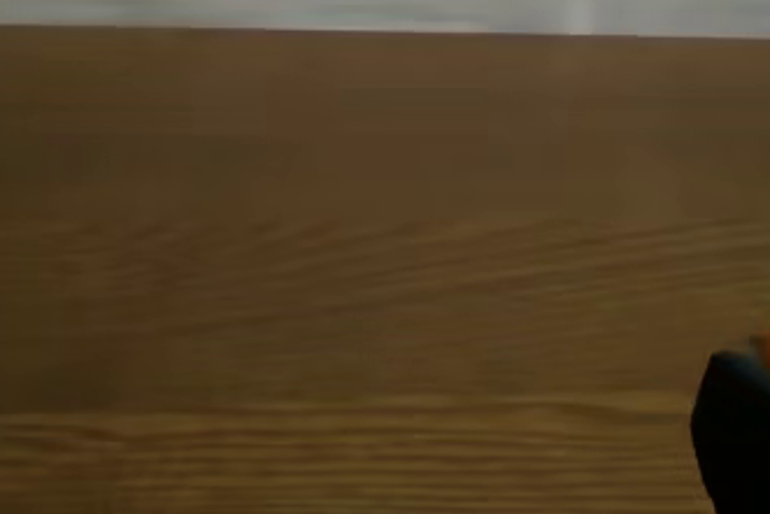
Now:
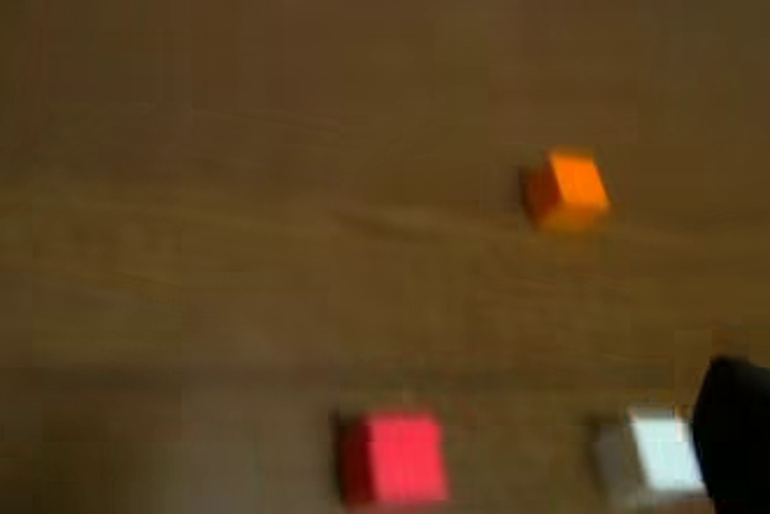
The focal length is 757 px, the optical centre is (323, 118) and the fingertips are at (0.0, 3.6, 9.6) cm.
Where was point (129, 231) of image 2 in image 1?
[351, 443]
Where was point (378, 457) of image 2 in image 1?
out of view
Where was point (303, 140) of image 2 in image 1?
[510, 339]
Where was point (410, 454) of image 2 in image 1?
out of view
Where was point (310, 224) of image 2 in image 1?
[537, 418]
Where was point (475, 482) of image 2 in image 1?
out of view
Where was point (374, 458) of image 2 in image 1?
out of view
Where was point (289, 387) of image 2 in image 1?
out of view
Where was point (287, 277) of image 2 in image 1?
[525, 473]
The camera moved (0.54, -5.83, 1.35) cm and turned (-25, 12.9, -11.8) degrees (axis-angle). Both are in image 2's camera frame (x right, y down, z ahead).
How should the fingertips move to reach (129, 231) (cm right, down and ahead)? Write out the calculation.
Match in image 1: (351, 443)
Lens distortion: small
Corrected for the turn = (351, 443) rotated by (25, -12.9, 11.8) degrees = (151, 80)
Disparity in y = 80 - 231 = -151 px
Pixels from centre = 80 - 118 = -38 px
Depth = (focal length * move down - pixels from centre * move ahead) / disparity = (757 * (-5.83) - (-38) * 1.35) / (-151) = (-4413.31 - (-51.3)) / (-151) = -4362.01 / (-151) = 28.9 cm
Right of the camera = (x - centre x) * depth / focal length = (129 - 323) * 28.9 / 757 = -7.4 cm
Down from the camera = (y - centre y) * depth / focal length = (231 - 118) * 28.9 / 757 = 4.3 cm
Offset = (right, down, depth) - fingertips = (-7.4, 4.3, 28.9) - (0.0, 3.6, 9.6) = (-7.4, 0.7, 19.3) cm
Between the fingers? no
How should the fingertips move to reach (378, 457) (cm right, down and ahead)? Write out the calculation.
Match in image 1: out of view, so can't triangulate
Depth by eye ≈ 25.5 cm
Right of the camera = (x - centre x) * depth / focal length = (378 - 323) * 25.5 / 757 = 1.9 cm
Down from the camera = (y - centre y) * depth / focal length = (457 - 118) * 25.5 / 757 = 11.4 cm
Offset = (right, down, depth) - fingertips = (1.9, 11.4, 25.5) - (0.0, 3.6, 9.6) = (1.9, 7.8, 15.9) cm
Between the fingers? no
